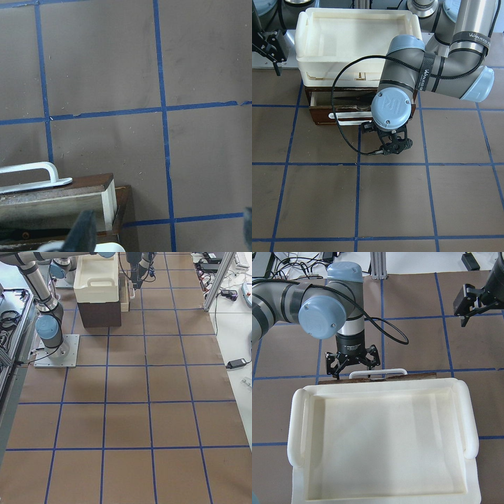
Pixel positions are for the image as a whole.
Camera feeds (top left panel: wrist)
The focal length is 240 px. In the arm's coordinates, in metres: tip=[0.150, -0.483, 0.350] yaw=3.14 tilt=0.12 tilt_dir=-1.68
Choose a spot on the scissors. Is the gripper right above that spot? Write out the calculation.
Scissors: at (11, 234)
Spot straight below the gripper: (155, 156)
Error right in the image ≈ -0.212 m
Error up in the image ≈ -0.088 m
Image right, in the arm's axes = (cos(yaw), sin(yaw)) = (cos(3.14), sin(3.14)) = (-1.000, 0.002)
Image up, in the arm's axes = (-sin(yaw), cos(yaw)) = (-0.002, -1.000)
Move = error right × image right + error up × image up = -0.212 × (-1.000, 0.002) + (-0.088) × (-0.002, -1.000) = (0.212, 0.088) m
Target = tip + move = (0.150, -0.483) + (0.212, 0.088) = (0.362, -0.395) m
Length of the move = √(0.212² + 0.088²) = 0.230 m
Lined up (within 0.02 m)? 0.230 ≥ 0.02, so no
